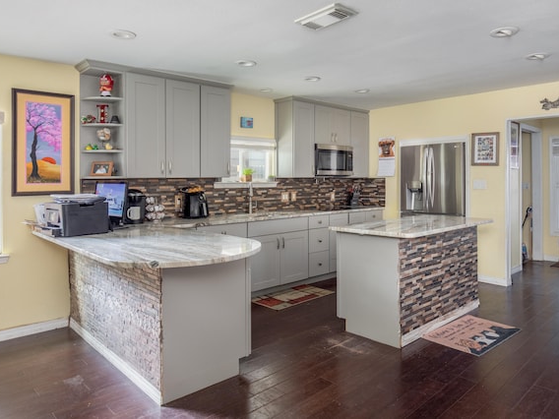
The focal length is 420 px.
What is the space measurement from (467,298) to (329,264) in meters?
1.81

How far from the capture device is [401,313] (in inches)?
127

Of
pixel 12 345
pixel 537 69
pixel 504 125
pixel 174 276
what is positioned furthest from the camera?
pixel 504 125

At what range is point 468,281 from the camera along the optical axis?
13.4 feet

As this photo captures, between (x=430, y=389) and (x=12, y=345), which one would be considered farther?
(x=12, y=345)

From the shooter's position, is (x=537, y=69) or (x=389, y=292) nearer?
(x=389, y=292)

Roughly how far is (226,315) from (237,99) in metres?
3.19

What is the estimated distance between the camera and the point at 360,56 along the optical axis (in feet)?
12.0

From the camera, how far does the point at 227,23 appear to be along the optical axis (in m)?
2.88

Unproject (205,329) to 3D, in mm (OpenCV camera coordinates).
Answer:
(-453, 730, 2593)

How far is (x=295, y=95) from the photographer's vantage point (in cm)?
532

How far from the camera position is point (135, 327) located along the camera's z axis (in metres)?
2.67

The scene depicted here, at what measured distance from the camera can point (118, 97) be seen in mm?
3934

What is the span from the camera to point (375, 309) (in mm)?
3366

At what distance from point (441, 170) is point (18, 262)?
16.1 feet

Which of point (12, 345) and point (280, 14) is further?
point (12, 345)

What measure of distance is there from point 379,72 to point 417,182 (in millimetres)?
2161

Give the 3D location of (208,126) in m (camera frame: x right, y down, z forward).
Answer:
(-0.76, -0.89, 4.52)

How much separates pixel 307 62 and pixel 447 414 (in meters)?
2.96

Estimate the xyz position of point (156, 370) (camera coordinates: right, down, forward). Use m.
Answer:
(-0.71, 0.93, 2.46)

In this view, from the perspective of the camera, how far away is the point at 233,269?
274 centimetres

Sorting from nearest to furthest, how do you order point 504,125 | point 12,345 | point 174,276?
point 174,276 < point 12,345 < point 504,125

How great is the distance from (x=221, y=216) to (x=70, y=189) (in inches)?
61.0
